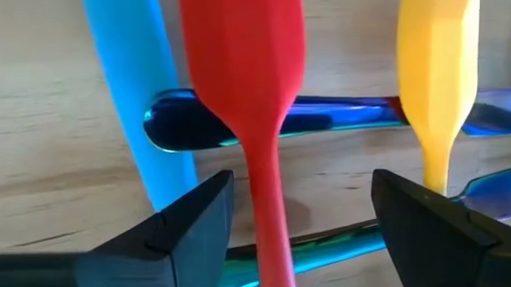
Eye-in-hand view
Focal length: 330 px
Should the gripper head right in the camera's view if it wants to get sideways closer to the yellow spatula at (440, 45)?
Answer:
yes
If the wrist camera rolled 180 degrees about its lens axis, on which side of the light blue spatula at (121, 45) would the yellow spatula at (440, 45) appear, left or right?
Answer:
left
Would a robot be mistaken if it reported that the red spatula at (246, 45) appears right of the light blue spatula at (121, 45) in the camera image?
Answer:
no
